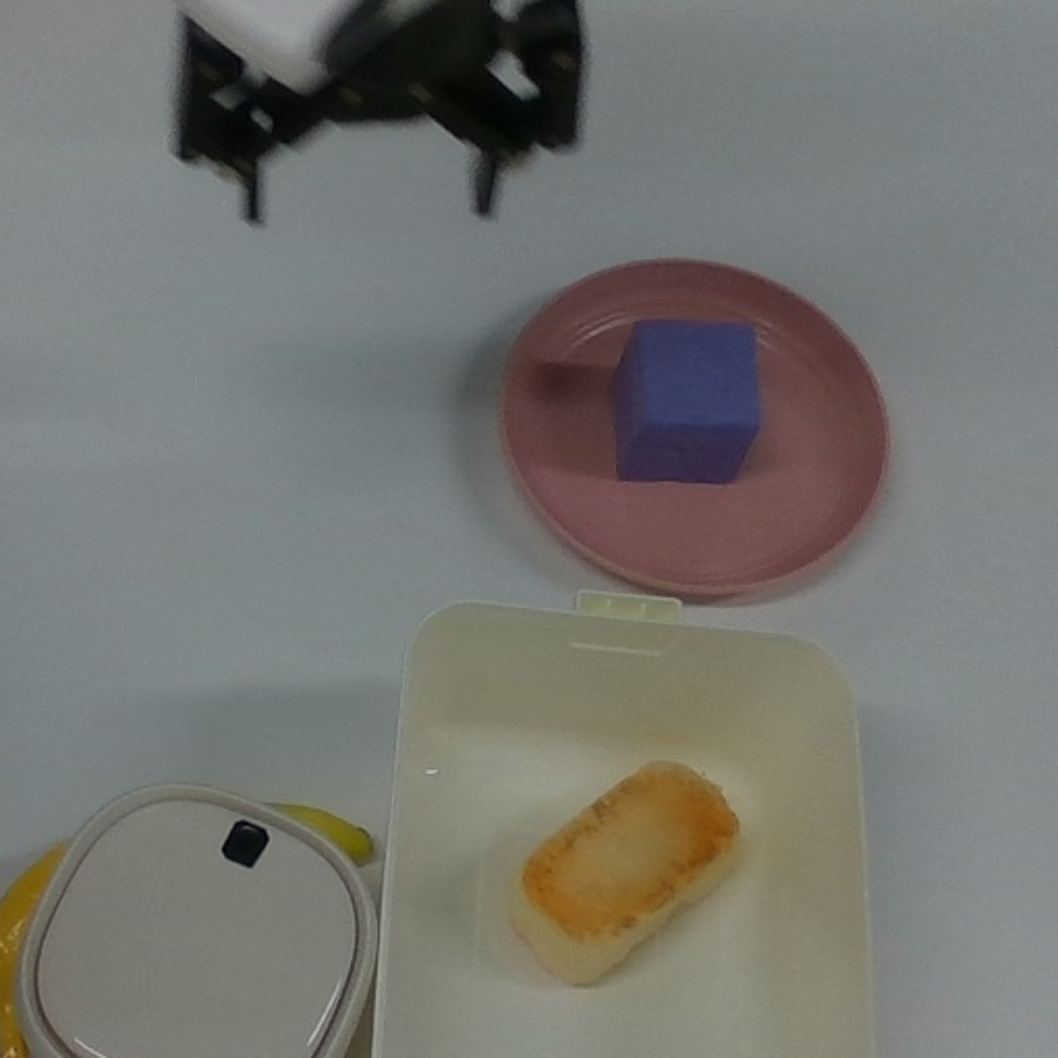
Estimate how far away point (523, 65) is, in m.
0.67
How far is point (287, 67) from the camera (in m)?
0.55
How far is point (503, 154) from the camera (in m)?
0.70
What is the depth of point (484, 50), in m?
0.65
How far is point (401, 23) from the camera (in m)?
0.60
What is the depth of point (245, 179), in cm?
71.6
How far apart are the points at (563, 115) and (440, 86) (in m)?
0.05
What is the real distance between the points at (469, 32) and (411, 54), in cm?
2.2
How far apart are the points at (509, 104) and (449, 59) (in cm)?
9.1
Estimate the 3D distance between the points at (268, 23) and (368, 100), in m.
0.14
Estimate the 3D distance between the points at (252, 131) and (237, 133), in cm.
1.0
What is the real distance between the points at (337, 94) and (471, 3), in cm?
7.2
